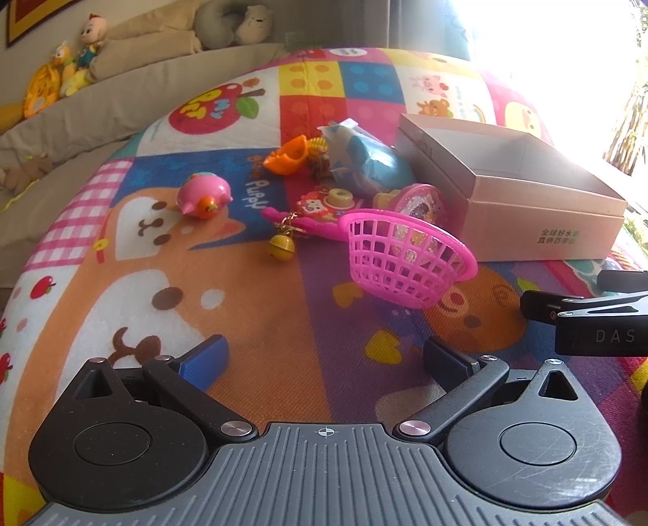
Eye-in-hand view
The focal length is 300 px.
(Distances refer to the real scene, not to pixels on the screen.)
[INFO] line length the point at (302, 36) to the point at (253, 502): 1439 millimeters
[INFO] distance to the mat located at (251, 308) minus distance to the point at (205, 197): -62 millimeters
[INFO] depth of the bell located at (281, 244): 207 millimeters
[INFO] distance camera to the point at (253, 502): 39 millimeters
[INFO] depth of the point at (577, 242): 201 millimeters
